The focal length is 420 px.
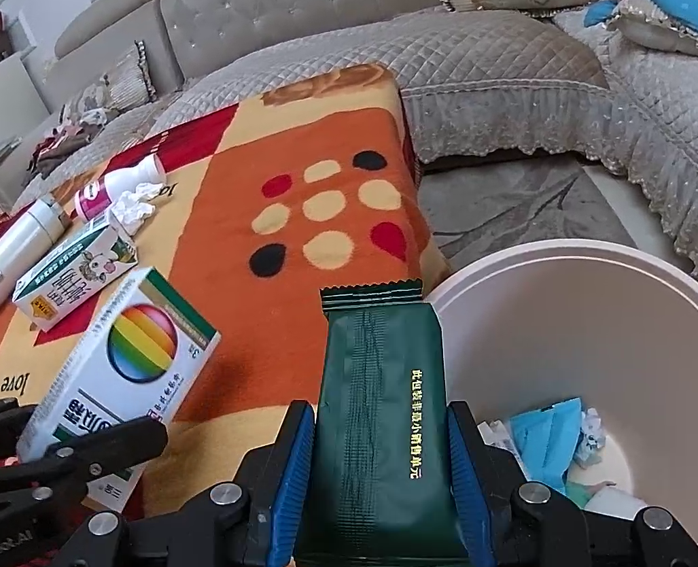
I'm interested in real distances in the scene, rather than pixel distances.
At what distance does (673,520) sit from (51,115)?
8.312 feet

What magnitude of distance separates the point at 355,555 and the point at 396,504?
0.060ft

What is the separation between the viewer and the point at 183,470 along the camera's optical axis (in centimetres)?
17.6

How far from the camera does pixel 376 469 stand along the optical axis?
0.102m

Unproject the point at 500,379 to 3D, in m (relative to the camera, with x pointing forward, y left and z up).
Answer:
(0.390, -0.150, -0.094)

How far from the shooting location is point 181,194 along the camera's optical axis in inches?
15.63

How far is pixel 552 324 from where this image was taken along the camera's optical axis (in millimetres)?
339

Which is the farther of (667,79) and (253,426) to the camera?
(667,79)

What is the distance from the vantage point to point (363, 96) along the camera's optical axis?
0.436 m

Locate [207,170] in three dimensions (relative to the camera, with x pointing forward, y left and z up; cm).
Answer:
(41.6, 15.0, 12.0)

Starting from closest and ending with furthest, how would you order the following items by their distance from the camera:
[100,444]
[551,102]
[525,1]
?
[100,444], [551,102], [525,1]

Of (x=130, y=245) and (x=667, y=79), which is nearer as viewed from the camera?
(x=130, y=245)

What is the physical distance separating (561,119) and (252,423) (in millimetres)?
1086

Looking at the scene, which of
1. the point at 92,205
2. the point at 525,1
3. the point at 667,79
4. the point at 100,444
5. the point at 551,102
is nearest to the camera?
the point at 100,444

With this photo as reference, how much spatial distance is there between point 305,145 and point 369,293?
0.280 meters

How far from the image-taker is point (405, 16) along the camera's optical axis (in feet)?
4.002

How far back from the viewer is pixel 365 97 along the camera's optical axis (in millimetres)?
432

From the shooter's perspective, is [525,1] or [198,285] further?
[525,1]

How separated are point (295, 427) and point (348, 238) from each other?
171mm

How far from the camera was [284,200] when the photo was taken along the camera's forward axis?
1.040 feet

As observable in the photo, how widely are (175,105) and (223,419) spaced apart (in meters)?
1.316

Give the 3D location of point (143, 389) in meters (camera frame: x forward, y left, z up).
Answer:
(0.156, 0.086, -0.043)

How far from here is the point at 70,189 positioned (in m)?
0.627
